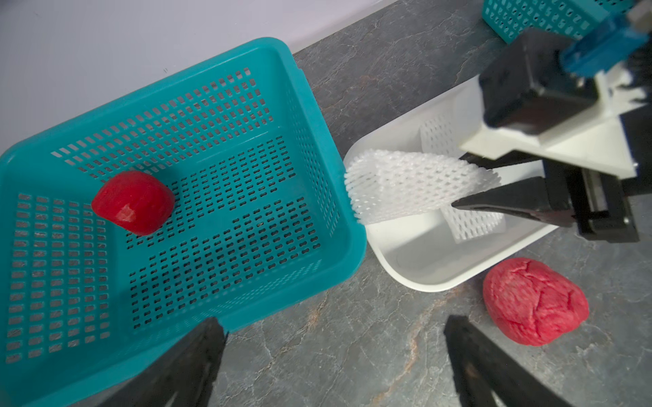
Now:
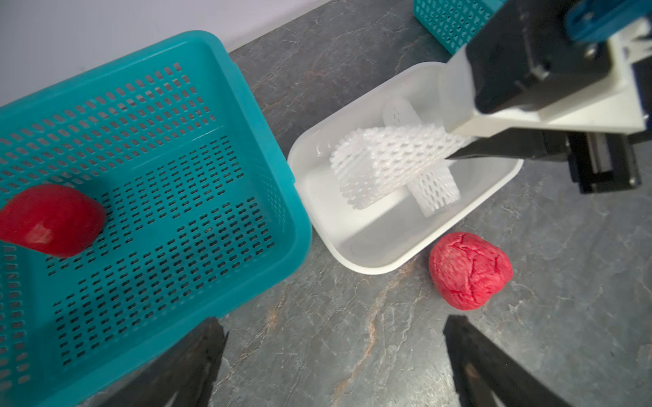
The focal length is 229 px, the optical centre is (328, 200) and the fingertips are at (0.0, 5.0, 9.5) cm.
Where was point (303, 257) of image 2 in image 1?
[356, 266]
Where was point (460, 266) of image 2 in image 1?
[524, 297]
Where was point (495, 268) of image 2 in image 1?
[568, 305]
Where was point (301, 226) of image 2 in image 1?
[355, 233]
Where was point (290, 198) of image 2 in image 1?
[344, 202]
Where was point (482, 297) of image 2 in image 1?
[549, 335]
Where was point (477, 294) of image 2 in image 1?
[543, 331]
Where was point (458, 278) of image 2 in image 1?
[520, 309]
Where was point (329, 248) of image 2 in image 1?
[378, 255]
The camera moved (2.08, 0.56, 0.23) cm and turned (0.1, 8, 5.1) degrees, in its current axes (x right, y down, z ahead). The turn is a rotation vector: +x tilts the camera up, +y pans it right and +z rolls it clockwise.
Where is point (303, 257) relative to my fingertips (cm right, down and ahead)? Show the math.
Same point in image 1: (356, 266)
Lens distortion: small
Corrected for the turn = (356, 266) rotated by (-0.1, -8, -5.1) degrees = (330, 265)
Shift in x = 330 - 303 = 27 px
Pixels from centre = 330 - 328 = 2 px
Depth = (focal length * move right - pixels from centre * move ahead) / shift = (229 * 2.08 - 2 * 0.23) / 27 = (476.32 - 0.46) / 27 = 475.86 / 27 = 17.6 cm
Right of the camera ~ -1.9 cm
Down from the camera ~ 4.1 cm
From the fingertips = (right, down, depth) - fingertips = (-1.9, 4.1, 17.6) - (0.0, 5.0, 9.5) = (-1.9, -0.9, 8.1) cm
Would the fingertips close on that exact spot? no
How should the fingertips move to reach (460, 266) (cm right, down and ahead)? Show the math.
Same point in image 1: (524, 297)
Lens distortion: small
Corrected for the turn = (524, 297) rotated by (-0.1, -8, -5.1) degrees = (481, 273)
Shift in x = 481 - 460 = 21 px
Pixels from centre = 481 - 328 = 153 px
Depth = (focal length * move right - pixels from centre * move ahead) / shift = (229 * 2.08 - 153 * 0.23) / 21 = (476.32 - 35.19) / 21 = 441.13 / 21 = 21.0 cm
Right of the camera ~ 12.1 cm
Down from the camera ~ 5.7 cm
From the fingertips = (right, down, depth) - fingertips = (12.1, 5.7, 21.0) - (0.0, 5.0, 9.5) = (12.1, 0.7, 11.5) cm
Would the fingertips close on that exact spot? no
